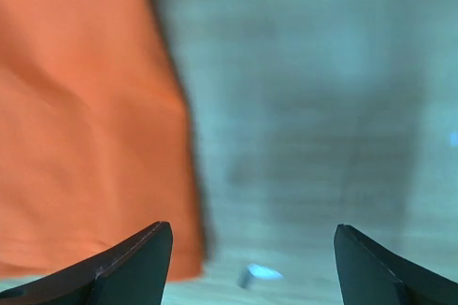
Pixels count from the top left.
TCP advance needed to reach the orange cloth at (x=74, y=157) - 4.6 cm
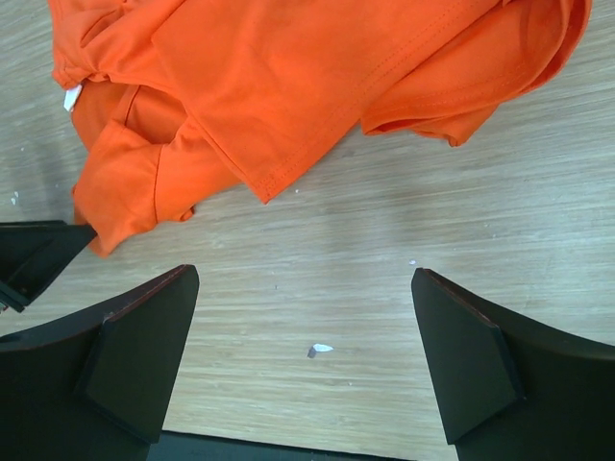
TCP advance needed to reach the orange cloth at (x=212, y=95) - 15.3 cm
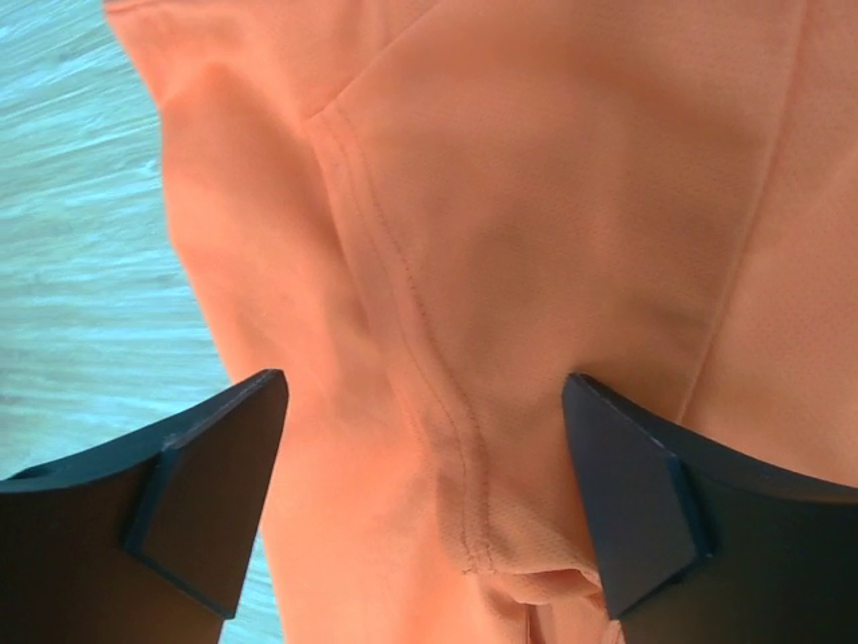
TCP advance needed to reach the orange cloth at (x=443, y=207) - 3.6 cm
